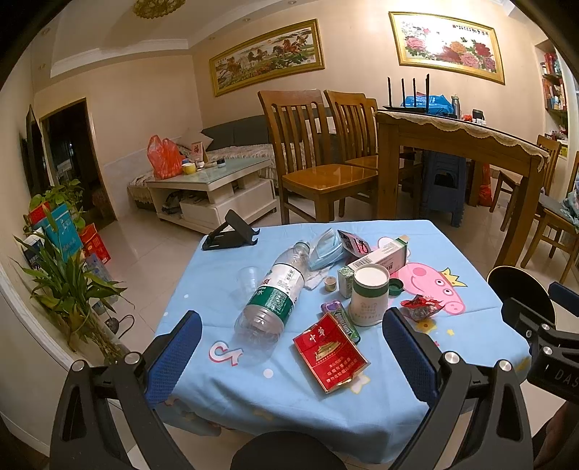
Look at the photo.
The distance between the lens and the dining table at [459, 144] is 25 in.
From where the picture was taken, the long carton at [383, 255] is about 14 in away.
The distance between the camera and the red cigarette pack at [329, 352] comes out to 10 in.
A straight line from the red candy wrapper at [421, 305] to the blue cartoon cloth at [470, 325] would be 4 in long.
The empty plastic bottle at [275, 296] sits 12 in from the camera.
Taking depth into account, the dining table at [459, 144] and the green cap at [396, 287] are 30 in apart.
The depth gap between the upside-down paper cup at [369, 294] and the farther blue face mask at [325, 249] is 5 in.
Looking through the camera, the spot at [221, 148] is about 118 in away.
